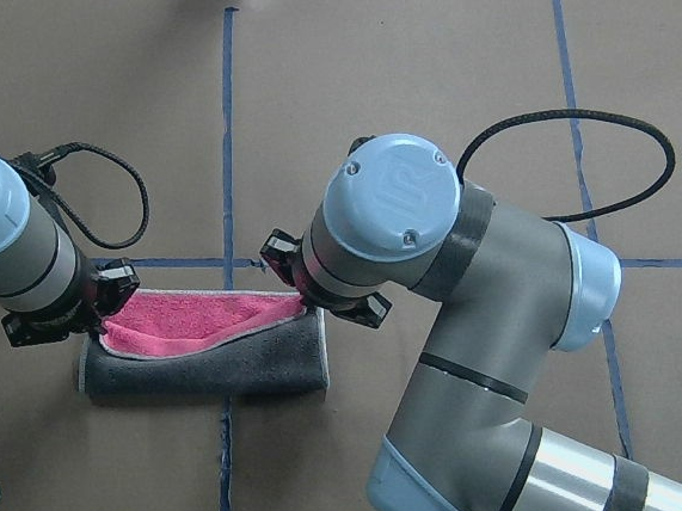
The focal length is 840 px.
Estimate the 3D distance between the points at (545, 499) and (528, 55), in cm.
67.6
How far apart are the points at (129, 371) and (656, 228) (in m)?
0.594
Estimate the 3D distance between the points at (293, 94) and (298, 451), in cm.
43.2
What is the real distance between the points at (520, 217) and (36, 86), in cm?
65.5
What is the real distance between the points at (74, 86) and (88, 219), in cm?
17.8
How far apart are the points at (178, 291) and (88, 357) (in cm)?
12.1
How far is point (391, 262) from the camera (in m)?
0.532
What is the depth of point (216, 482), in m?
0.810
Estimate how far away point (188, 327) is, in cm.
86.0
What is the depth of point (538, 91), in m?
0.982
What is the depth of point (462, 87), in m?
0.981
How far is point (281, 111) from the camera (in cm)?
97.2
